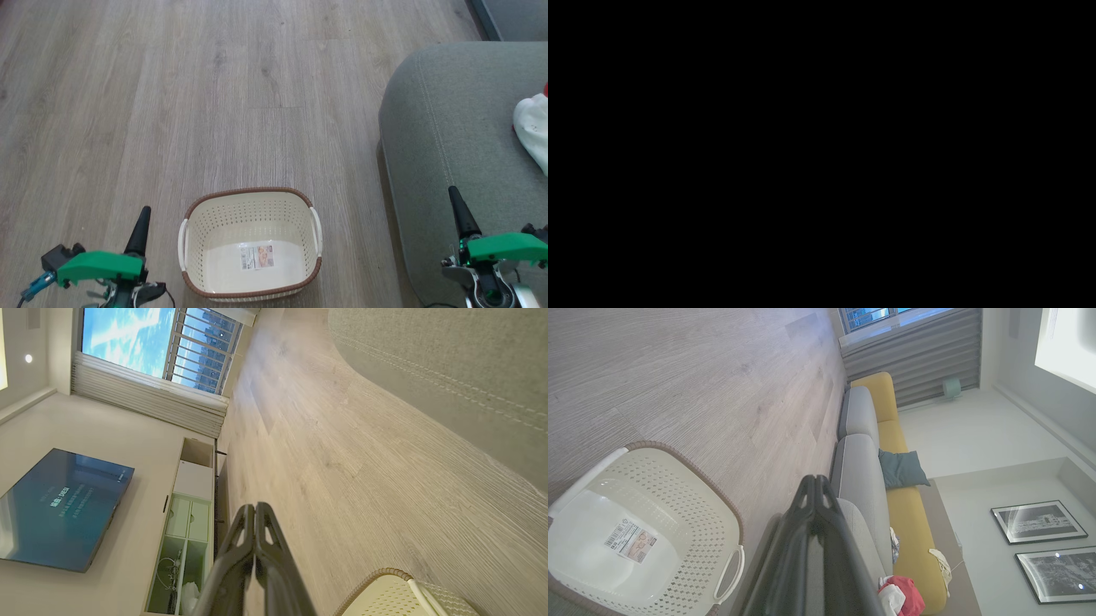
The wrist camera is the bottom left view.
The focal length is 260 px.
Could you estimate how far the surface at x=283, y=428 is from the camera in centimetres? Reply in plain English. The estimated depth of the surface at x=283, y=428 from the camera is 151 cm.
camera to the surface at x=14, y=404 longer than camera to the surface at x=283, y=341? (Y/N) Y
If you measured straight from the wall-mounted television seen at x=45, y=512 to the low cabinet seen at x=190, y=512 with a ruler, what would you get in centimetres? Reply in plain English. The estimated distance from the low cabinet seen at x=190, y=512 to the wall-mounted television seen at x=45, y=512 is 97 cm.
